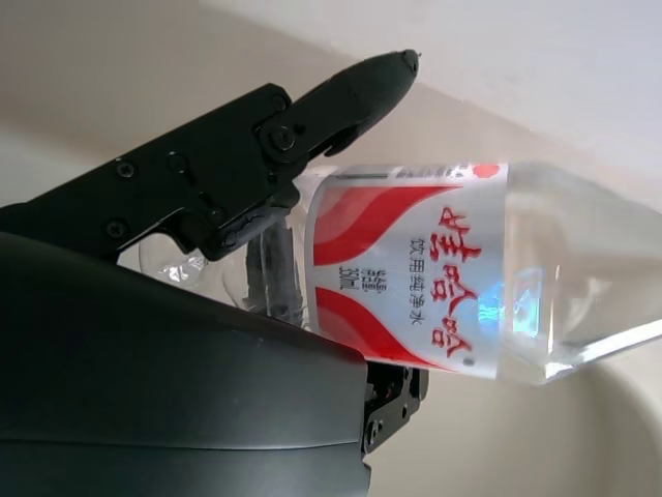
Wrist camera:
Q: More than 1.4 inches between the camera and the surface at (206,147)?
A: yes
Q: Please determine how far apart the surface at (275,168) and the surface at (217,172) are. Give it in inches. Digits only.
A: 0.5
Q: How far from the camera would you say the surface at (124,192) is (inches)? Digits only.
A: 2.8
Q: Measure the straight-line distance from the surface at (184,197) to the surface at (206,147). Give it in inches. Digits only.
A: 0.4
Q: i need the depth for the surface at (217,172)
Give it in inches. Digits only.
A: 3.1
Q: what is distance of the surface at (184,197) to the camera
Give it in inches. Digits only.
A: 3.0
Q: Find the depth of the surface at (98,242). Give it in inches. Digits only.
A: 2.7
